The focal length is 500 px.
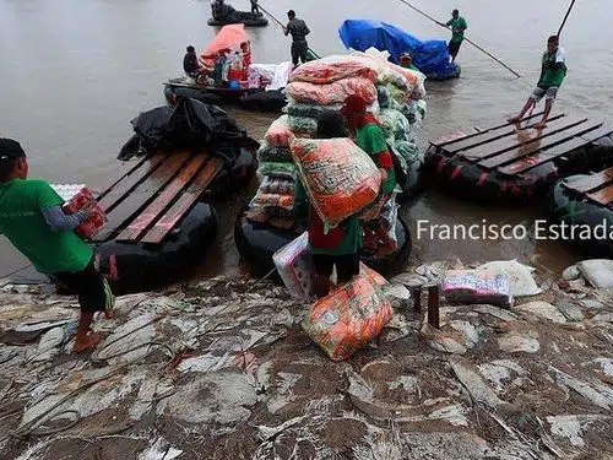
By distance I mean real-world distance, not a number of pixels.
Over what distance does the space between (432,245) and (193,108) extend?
3517mm

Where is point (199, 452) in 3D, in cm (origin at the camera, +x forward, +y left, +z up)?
(222, 47, -98)

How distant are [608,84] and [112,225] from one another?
38.3ft

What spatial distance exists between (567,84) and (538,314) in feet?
33.1

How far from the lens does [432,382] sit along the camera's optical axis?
8.74 feet

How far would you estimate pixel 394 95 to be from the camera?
5.79 m

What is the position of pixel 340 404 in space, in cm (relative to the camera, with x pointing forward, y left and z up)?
(250, -17, -88)

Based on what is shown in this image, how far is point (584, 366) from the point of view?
281 centimetres

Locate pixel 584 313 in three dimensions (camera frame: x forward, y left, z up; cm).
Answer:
(362, -209, -63)

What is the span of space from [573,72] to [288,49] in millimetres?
8818

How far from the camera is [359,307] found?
3.01 metres

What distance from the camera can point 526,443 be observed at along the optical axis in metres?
2.20

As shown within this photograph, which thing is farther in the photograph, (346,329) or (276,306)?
(276,306)

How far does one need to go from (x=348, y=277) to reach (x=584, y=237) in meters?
3.35

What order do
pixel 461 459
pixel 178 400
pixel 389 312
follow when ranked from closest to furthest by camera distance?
1. pixel 461 459
2. pixel 178 400
3. pixel 389 312

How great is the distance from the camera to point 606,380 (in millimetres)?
2667

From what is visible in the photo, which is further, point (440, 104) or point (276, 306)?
point (440, 104)

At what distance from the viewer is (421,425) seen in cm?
233

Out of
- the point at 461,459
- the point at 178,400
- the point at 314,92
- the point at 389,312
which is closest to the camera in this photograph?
the point at 461,459

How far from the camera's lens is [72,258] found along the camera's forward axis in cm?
308

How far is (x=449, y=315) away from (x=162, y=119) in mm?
4836

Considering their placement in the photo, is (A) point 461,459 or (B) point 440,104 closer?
(A) point 461,459

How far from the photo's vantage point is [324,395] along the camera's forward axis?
2.58m
